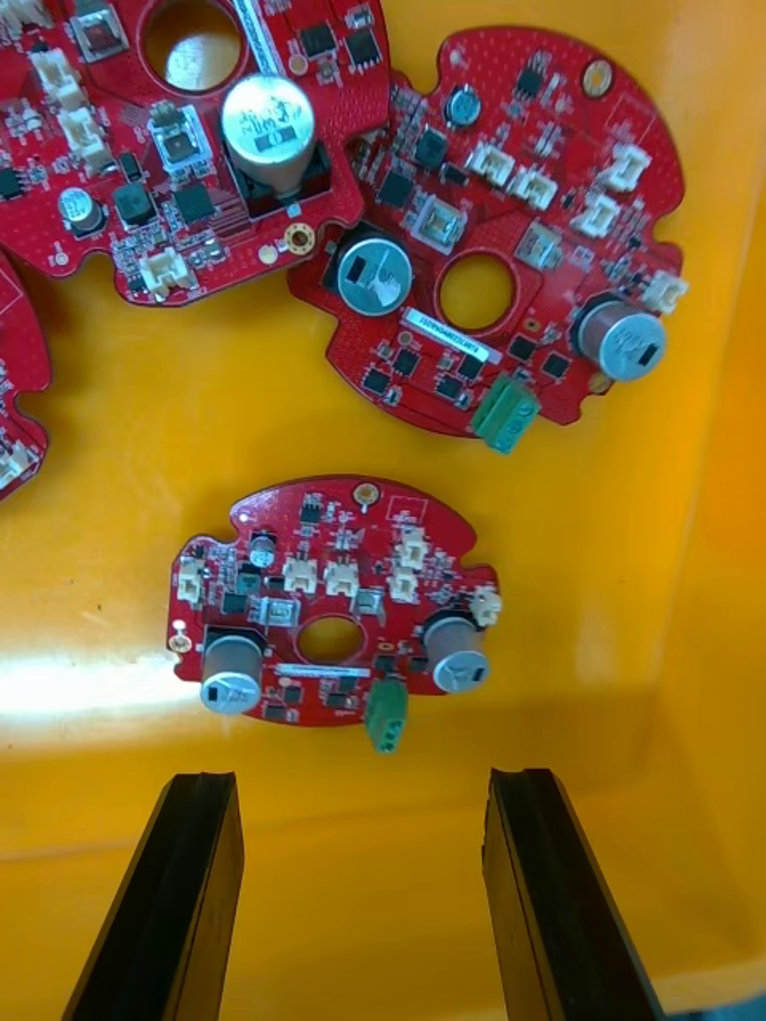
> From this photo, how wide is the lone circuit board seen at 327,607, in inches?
3.5 in wide.
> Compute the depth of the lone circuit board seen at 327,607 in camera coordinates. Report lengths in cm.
Estimated at 17.6 cm.
